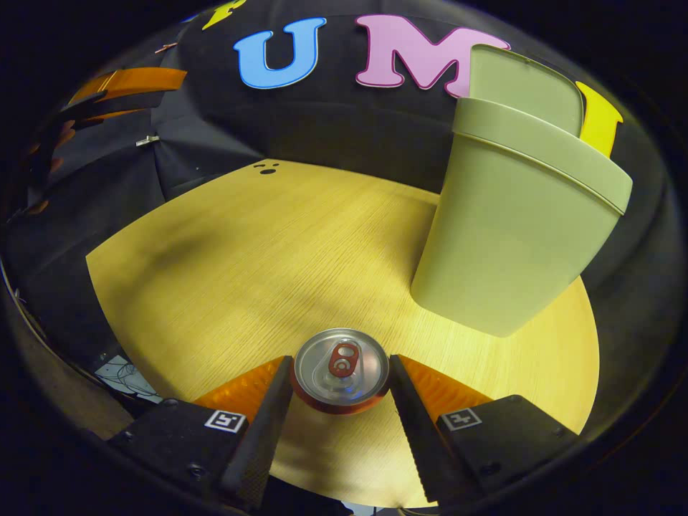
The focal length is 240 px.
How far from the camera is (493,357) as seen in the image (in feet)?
0.76

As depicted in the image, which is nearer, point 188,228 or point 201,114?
point 188,228

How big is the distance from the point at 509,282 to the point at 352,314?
19.8 centimetres

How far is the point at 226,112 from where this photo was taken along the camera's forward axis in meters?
0.60

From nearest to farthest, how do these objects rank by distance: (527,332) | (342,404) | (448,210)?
1. (342,404)
2. (448,210)
3. (527,332)

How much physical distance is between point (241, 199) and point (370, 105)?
429 mm

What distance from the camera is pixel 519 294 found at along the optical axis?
0.21 meters

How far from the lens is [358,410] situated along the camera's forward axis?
0.334 feet

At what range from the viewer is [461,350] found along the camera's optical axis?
0.24 m

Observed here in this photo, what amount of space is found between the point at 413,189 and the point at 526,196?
49.8cm

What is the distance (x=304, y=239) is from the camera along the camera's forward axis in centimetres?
40.8

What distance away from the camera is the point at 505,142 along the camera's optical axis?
131 mm

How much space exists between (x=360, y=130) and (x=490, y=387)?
26.88 inches

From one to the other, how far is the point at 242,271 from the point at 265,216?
18.3 cm

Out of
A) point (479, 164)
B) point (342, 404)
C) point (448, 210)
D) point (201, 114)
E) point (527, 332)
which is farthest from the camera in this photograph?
point (201, 114)

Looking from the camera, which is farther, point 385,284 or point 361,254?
point 361,254

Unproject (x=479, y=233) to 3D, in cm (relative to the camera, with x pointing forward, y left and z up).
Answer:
(20.3, -13.7, 2.9)

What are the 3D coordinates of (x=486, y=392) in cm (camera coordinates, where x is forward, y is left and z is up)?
(19.0, -17.4, -18.1)

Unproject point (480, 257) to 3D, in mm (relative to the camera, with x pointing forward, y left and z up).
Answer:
(216, -146, 2)

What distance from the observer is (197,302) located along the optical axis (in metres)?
0.28

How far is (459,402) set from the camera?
76 mm

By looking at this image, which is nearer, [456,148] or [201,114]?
[456,148]

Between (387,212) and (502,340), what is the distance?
37.5 cm
